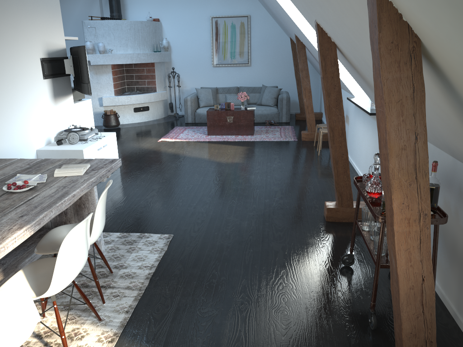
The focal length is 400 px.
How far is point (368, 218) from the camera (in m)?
2.772
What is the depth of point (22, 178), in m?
2.867
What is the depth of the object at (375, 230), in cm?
267.8
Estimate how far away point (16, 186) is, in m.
2.648
